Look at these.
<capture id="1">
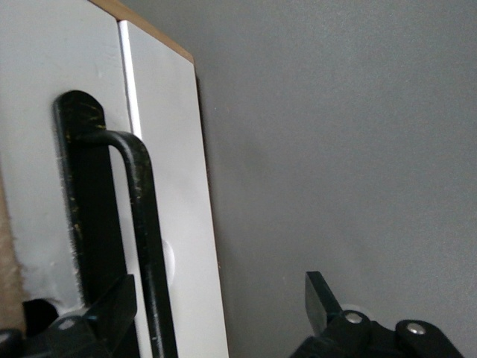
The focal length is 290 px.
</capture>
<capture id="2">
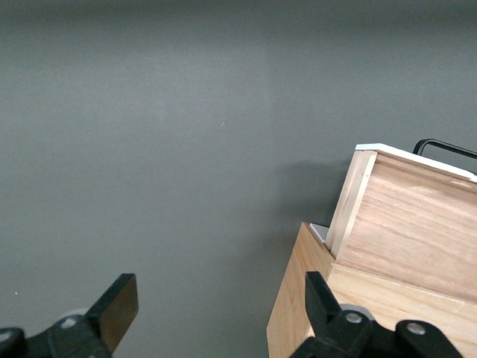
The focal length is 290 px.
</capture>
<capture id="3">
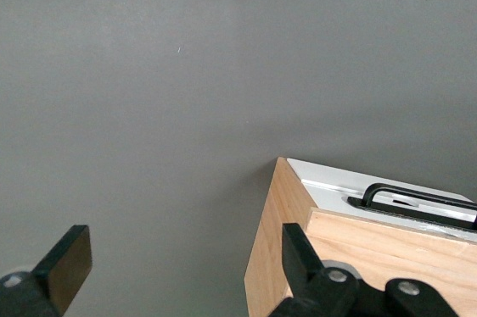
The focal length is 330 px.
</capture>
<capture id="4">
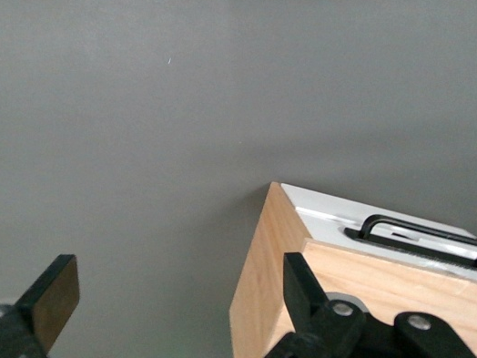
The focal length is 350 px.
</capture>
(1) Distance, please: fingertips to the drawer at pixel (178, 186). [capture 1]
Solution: The gap is 10 cm.
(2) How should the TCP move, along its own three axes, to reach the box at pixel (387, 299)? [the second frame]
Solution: Move the gripper 21 cm right, 12 cm down and 22 cm forward.
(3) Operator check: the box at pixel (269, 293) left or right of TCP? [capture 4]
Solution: Confirmed: right.
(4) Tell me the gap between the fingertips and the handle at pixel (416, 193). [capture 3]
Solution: I estimate 39 cm.
